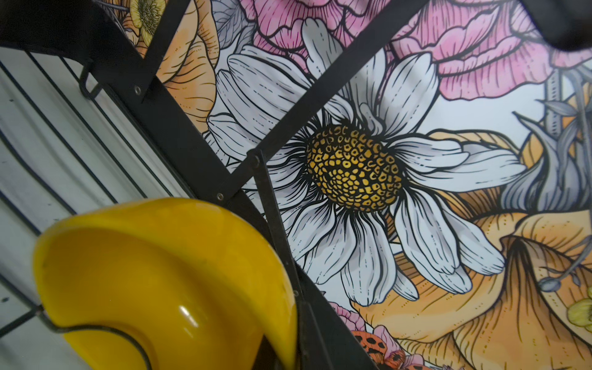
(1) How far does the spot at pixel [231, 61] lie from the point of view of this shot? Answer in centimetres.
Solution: Its depth is about 22.4 centimetres.
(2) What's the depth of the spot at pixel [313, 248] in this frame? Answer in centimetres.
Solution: Close to 26.7 centimetres.
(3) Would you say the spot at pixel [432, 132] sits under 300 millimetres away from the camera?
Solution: Yes.
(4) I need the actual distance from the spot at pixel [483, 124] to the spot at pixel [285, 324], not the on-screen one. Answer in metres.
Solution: Looks like 0.211 metres.
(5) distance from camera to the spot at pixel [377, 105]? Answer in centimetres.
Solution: 19.0 centimetres, roughly.
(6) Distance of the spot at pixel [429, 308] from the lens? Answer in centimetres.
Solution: 23.8 centimetres, roughly.
